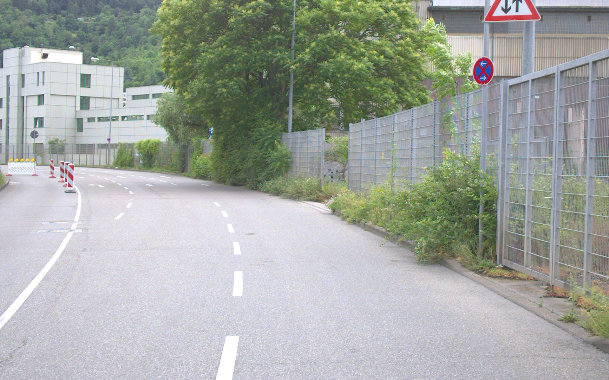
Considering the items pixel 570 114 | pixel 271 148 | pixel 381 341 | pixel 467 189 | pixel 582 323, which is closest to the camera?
pixel 381 341

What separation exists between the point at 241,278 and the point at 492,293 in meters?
3.41

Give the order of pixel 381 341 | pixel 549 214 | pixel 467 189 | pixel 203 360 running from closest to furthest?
pixel 203 360, pixel 381 341, pixel 549 214, pixel 467 189

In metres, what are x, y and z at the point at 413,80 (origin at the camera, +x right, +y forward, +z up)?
(5.32, 52.31, 5.04)

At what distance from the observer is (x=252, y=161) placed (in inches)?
2173

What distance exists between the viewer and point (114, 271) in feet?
51.1

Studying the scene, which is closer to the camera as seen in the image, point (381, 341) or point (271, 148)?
point (381, 341)

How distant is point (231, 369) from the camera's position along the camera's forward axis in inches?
325

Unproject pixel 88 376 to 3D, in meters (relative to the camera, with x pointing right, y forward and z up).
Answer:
(-1.53, 7.79, -1.36)

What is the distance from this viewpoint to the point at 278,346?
9278 mm

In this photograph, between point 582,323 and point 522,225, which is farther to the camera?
point 522,225

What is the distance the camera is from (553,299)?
12.7 metres

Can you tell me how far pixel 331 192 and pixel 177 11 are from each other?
639 inches

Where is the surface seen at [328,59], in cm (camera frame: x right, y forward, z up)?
(121, 5059, 588)

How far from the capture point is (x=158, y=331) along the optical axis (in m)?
10.0

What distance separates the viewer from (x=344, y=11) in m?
48.0

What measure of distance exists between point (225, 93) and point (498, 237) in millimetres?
40564

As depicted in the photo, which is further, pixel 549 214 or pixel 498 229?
pixel 498 229

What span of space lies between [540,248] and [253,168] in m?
41.9

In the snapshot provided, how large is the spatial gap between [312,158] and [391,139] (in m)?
17.0

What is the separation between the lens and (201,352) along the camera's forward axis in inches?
350

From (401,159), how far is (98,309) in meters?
14.7

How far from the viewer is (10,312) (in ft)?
36.9
